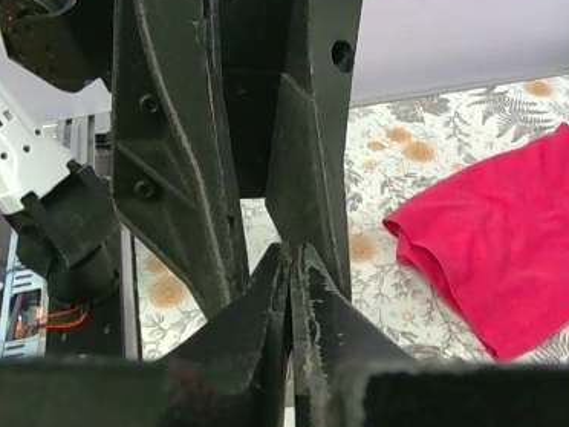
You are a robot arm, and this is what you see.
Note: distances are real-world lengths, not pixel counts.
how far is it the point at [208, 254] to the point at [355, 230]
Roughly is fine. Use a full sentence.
The distance from the point at [208, 254] to the point at [355, 230] is 51 centimeters.
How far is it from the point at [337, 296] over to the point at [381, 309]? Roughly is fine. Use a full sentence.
distance from the point at [337, 296] to the point at [381, 309] is roughly 49 centimeters
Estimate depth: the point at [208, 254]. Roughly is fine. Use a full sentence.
Relative to the camera, the point at [208, 254] sits at a depth of 16 centimeters.
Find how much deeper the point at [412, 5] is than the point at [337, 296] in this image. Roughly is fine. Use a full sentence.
In this image, the point at [412, 5] is behind the point at [337, 296] by roughly 70 centimeters.
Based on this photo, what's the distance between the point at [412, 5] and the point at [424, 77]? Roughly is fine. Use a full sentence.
The real-world distance between the point at [412, 5] and the point at [424, 77] is approximately 13 centimeters.
